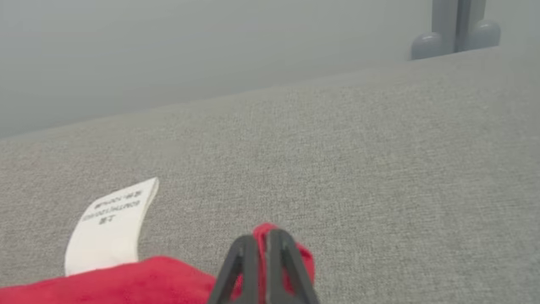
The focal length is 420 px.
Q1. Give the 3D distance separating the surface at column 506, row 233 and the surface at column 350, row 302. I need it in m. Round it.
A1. 0.07 m.

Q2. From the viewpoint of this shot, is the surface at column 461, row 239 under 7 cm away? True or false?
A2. False.

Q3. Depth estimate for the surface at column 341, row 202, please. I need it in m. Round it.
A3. 0.20 m.

